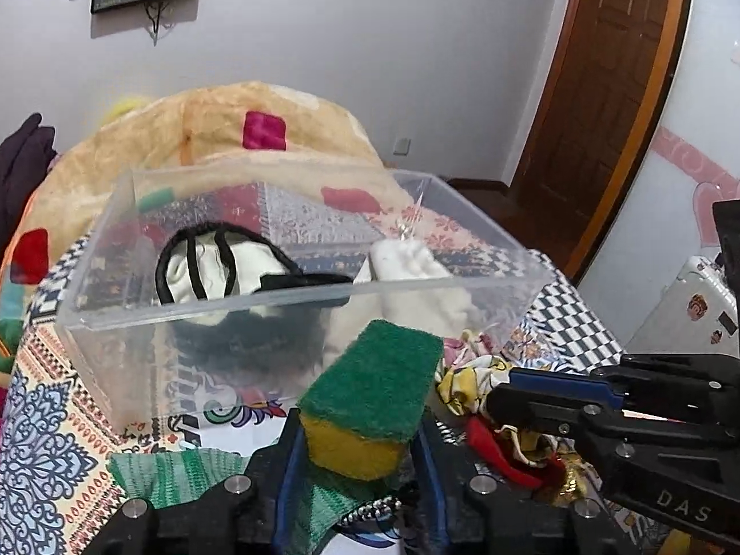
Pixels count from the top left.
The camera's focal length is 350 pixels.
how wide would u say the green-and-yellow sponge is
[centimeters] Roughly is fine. 4
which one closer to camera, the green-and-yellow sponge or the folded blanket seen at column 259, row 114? green-and-yellow sponge
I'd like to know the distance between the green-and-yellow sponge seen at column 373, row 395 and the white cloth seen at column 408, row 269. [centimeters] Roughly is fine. 12
